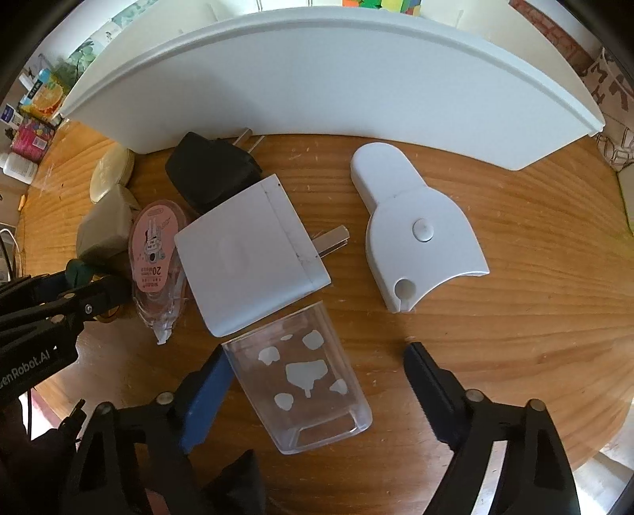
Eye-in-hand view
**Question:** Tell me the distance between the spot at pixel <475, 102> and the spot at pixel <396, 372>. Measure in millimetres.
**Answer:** 140 millimetres

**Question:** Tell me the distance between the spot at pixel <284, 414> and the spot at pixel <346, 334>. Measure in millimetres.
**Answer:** 51 millimetres

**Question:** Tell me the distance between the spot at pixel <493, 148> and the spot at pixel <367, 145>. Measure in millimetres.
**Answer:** 79 millimetres

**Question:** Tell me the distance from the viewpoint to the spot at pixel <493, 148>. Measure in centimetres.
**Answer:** 10.3 centimetres

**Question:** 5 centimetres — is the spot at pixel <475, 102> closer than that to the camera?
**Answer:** no

